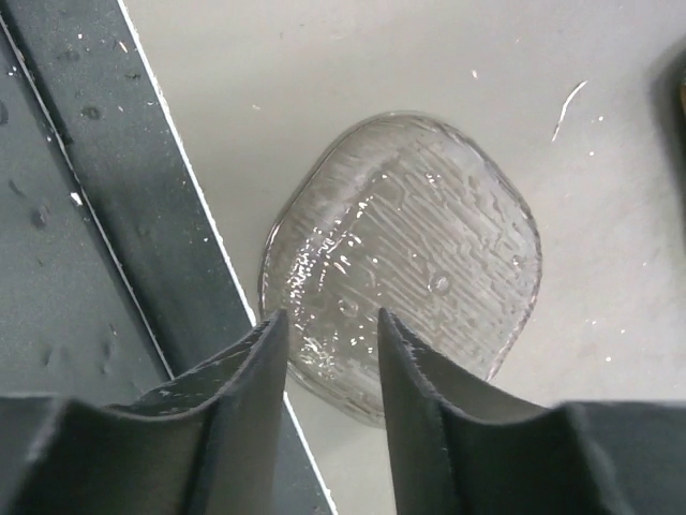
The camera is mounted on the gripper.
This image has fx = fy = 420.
point [455, 124] distance from lens - 0.204 m
depth reading for point [321, 122] - 0.179 m
farther item, point [614, 374] vs point [76, 27] - Point [614, 374]
depth to point [459, 194] - 0.209 m
